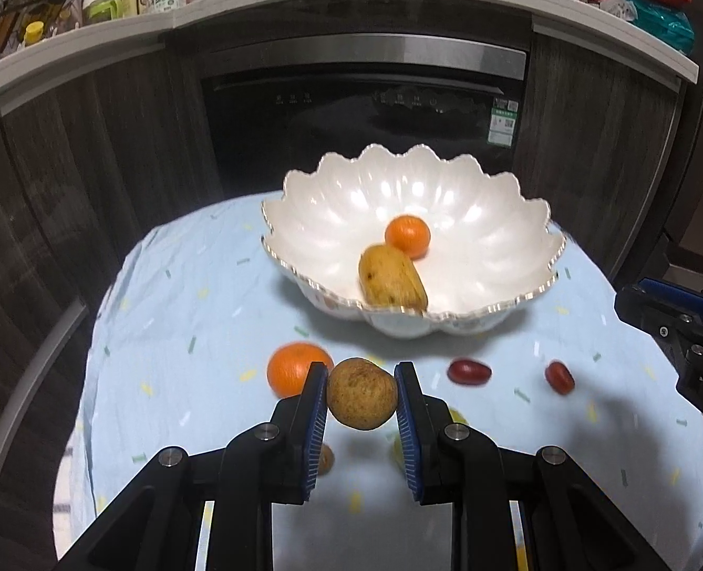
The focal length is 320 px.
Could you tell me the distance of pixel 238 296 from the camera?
0.299m

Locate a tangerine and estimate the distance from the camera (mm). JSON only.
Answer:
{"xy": [407, 236], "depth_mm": 302}

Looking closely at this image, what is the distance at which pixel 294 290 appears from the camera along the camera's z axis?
30.4 cm

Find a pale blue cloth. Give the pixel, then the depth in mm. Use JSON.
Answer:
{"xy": [181, 311], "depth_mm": 283}

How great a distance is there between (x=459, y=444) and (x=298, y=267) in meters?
0.225

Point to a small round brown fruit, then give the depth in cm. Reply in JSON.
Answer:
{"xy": [362, 393], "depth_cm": 10.0}

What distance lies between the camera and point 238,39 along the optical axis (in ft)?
1.404

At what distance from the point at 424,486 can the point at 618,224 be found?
699 mm

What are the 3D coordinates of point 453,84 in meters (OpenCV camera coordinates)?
(0.160, -0.321, 0.424)

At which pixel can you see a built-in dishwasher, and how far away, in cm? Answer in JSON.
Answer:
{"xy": [365, 106], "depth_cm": 48.7}

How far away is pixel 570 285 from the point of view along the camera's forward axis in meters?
0.288

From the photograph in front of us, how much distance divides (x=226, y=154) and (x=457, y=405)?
2.083ft

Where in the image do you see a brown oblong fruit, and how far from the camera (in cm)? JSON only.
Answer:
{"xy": [391, 279], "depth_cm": 25.4}

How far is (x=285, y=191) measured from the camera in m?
0.323

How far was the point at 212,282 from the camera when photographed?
312 millimetres

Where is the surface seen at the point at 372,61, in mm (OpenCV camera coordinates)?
(31, -359, 426)

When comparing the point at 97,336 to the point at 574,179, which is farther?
the point at 574,179

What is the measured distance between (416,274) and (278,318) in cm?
12.5

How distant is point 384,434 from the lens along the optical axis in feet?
0.665

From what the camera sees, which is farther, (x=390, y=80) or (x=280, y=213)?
(x=390, y=80)

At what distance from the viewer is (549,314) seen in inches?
10.44

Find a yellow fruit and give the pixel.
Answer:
(523,563)

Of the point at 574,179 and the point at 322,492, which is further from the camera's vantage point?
the point at 574,179
